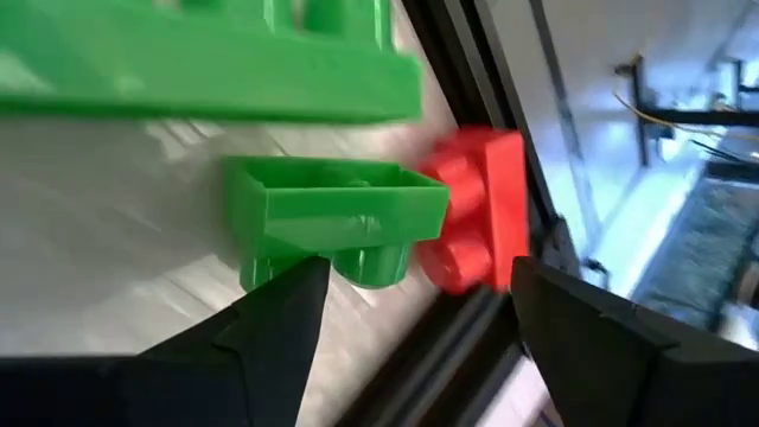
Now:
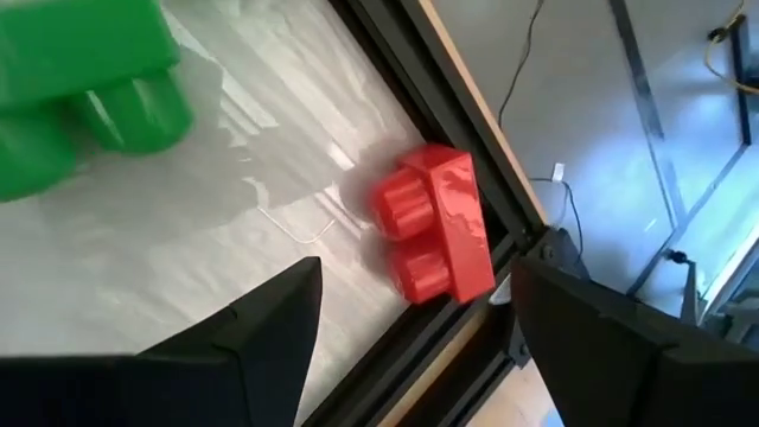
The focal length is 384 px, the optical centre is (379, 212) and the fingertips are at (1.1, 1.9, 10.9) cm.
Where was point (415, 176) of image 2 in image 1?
[461, 155]
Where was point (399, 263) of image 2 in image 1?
[443, 249]
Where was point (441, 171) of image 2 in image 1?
[494, 148]
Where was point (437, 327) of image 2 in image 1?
[466, 320]
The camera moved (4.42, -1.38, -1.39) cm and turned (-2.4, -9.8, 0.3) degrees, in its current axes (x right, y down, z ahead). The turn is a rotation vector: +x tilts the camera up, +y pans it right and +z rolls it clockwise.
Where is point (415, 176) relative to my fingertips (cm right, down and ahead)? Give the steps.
In image 1: (461, 155)
Lens distortion: small
With the camera's turn undone = (461, 155) rotated by (2.4, 9.8, -0.3) degrees = (534, 134)
Shift in x = 534 - 415 = 119 px
Pixels from centre = 534 - 379 = 155 px
Depth = (focal length * move right - pixels from centre * move ahead) / shift = (384 * 4.42 - 155 * (-1.39)) / 119 = (1697.28 - (-215.45)) / 119 = 1912.73 / 119 = 16.1 cm
Right of the camera = (x - centre x) * depth / focal length = (415 - 379) * 16.1 / 384 = 1.5 cm
Down from the camera = (y - centre y) * depth / focal length = (176 - 212) * 16.1 / 384 = -1.5 cm
From the fingertips = (right, down, depth) - fingertips = (1.5, -1.5, 16.1) - (1.1, 1.9, 10.9) = (0.4, -3.4, 5.2) cm
If I closed now, would that point be between the fingertips? no
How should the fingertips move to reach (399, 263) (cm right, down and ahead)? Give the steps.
In image 1: (443, 249)
Lens distortion: small
With the camera's turn undone = (443, 249) rotated by (2.4, 9.8, -0.3) degrees = (513, 234)
Shift in x = 513 - 399 = 114 px
Pixels from centre = 513 - 379 = 134 px
Depth = (focal length * move right - pixels from centre * move ahead) / shift = (384 * 4.42 - 134 * (-1.39)) / 114 = (1697.28 - (-186.26)) / 114 = 1883.54 / 114 = 16.5 cm
Right of the camera = (x - centre x) * depth / focal length = (399 - 379) * 16.5 / 384 = 0.9 cm
Down from the camera = (y - centre y) * depth / focal length = (263 - 212) * 16.5 / 384 = 2.2 cm
From the fingertips = (right, down, depth) - fingertips = (0.9, 2.2, 16.5) - (1.1, 1.9, 10.9) = (-0.2, 0.3, 5.6) cm
If I closed now, would that point be between the fingertips? no
